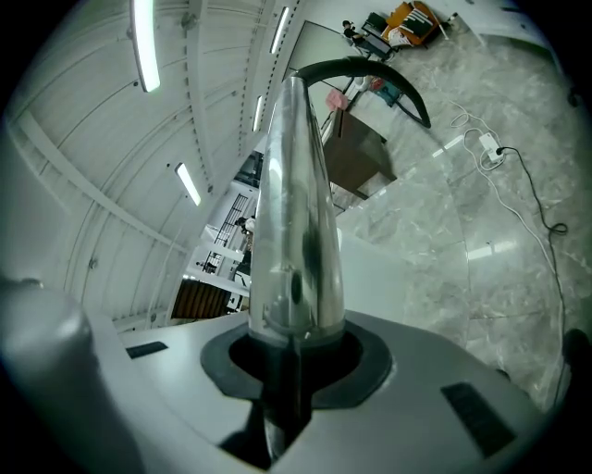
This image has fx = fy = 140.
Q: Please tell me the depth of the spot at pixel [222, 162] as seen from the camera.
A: That's 341.7 centimetres.
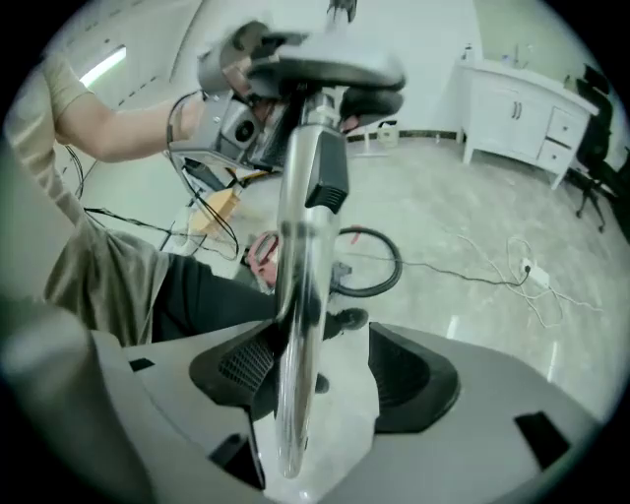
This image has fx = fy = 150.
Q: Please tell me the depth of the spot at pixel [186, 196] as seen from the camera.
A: That's 220.6 centimetres.
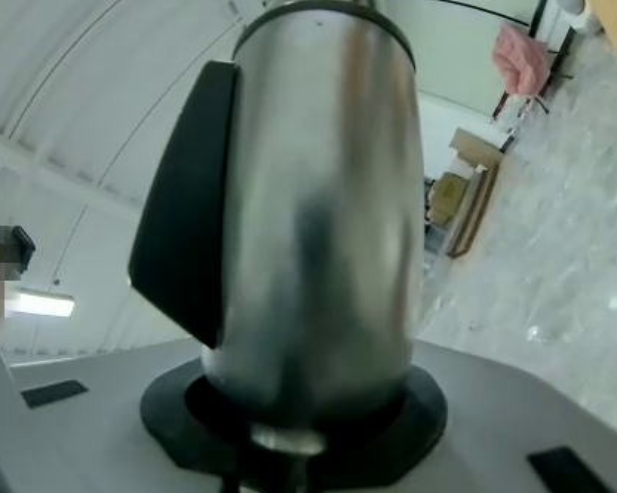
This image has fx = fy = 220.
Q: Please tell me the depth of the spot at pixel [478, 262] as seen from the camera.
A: That's 257.4 centimetres.
